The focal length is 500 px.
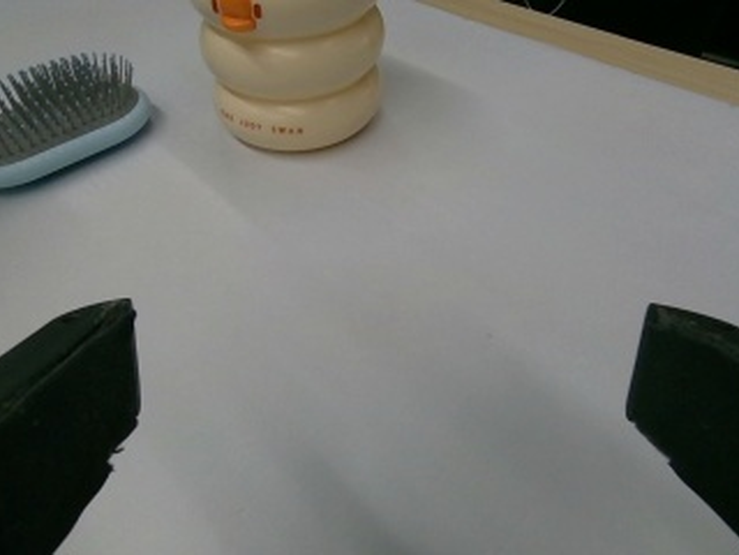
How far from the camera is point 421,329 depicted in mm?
211

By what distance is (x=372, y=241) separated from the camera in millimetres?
245

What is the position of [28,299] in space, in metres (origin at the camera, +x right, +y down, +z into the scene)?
(-0.159, 0.010, 0.222)

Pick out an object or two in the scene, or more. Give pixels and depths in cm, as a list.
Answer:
- cream pot [294,70]: 24.8 cm

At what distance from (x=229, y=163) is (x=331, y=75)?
7.8 cm

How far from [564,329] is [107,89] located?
0.289 meters

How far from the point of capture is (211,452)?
176 mm

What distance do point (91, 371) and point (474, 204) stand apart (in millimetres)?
220

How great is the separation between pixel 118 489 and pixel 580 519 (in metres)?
0.153

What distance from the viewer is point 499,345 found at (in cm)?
20.6

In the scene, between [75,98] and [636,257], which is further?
[75,98]

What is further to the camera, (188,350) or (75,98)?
(75,98)

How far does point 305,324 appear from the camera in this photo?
0.212m

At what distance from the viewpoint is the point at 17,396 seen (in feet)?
0.188

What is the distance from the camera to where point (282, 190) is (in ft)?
0.887

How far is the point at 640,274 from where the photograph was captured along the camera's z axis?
0.753 feet

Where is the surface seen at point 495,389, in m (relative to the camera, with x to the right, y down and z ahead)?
(0.047, 0.042, 0.192)
